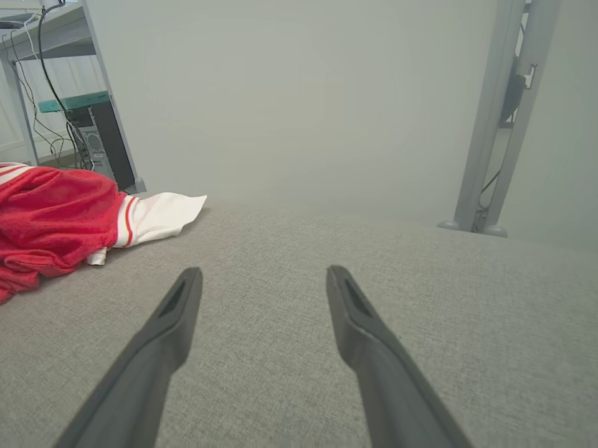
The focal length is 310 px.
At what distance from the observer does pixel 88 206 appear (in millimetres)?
301

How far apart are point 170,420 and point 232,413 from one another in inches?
1.25

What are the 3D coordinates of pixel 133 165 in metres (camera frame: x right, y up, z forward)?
(-0.554, 0.197, 0.987)

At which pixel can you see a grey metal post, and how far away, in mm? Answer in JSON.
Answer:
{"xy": [491, 112], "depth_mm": 526}

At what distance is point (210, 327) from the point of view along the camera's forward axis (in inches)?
7.68

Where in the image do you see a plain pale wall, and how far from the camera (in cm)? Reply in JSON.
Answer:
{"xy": [298, 93], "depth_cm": 64.5}

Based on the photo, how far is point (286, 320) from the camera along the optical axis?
0.200 m

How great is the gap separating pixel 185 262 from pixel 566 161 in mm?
569

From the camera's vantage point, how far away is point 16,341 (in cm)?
18.9

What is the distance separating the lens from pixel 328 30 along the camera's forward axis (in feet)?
1.888

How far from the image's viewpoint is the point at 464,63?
513mm

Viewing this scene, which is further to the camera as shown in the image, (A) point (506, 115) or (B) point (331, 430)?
(A) point (506, 115)

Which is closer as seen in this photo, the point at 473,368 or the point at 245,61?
the point at 473,368

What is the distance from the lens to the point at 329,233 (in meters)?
0.320

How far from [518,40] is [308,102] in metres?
0.335

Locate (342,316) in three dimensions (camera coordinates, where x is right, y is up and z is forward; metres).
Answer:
(0.012, -0.026, 0.085)

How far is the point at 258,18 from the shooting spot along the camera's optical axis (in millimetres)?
618

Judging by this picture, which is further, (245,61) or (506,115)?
(245,61)

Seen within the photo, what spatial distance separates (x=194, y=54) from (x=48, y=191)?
0.572 meters
